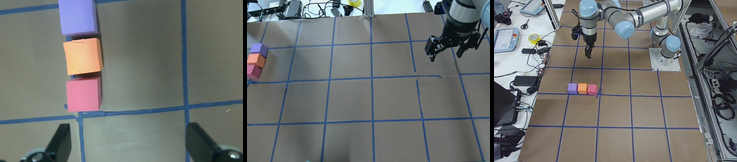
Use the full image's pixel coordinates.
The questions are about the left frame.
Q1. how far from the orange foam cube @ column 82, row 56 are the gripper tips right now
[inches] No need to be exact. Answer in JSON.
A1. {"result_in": 9}

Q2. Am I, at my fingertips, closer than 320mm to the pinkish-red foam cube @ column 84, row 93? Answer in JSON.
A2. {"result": true}

